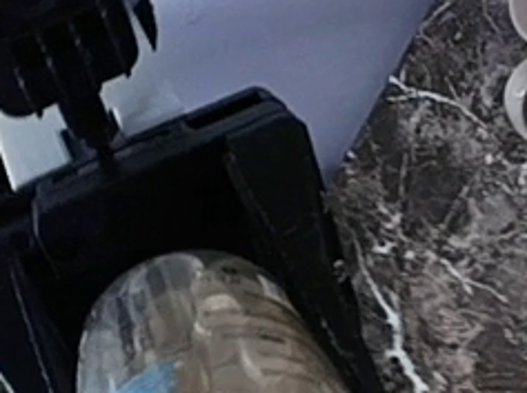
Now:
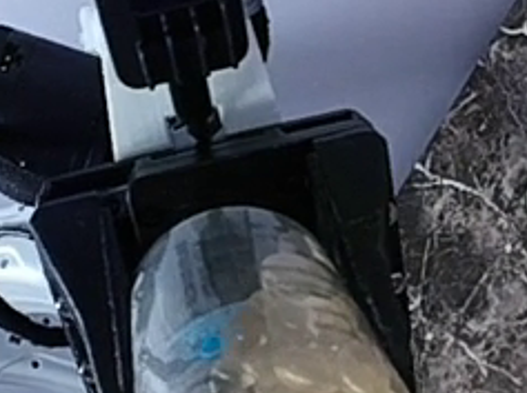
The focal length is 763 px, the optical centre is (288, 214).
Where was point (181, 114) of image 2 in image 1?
moved
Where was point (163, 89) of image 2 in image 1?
moved
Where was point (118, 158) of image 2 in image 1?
moved
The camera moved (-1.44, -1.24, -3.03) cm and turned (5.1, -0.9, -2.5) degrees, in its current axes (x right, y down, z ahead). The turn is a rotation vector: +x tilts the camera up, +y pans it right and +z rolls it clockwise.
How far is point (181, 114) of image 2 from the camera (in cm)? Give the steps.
Match in image 1: it moved, so can't triangulate
Depth by eye ≈ 21.3 cm
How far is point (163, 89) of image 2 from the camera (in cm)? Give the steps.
Match in image 1: it moved, so can't triangulate
Depth by eye ≈ 21.6 cm
